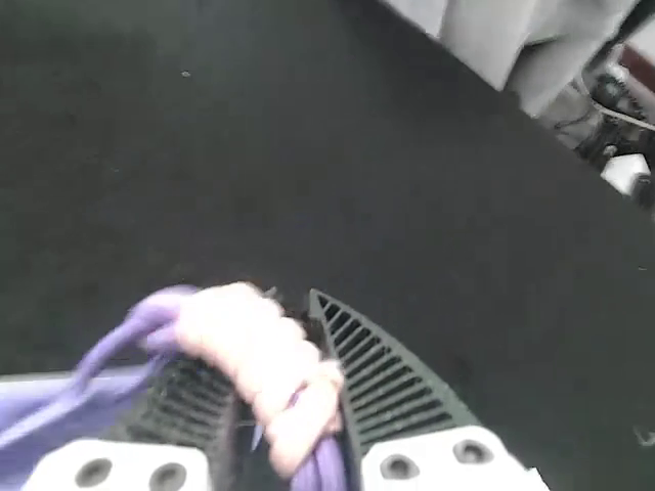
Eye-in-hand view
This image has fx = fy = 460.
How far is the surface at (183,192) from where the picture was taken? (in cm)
About 34.0 cm.
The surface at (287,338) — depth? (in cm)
About 10.0 cm.
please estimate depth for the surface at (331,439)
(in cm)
About 9.3 cm.
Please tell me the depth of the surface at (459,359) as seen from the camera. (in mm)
About 348 mm.
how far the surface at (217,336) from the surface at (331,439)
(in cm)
About 3.1 cm.
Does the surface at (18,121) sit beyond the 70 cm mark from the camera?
No.
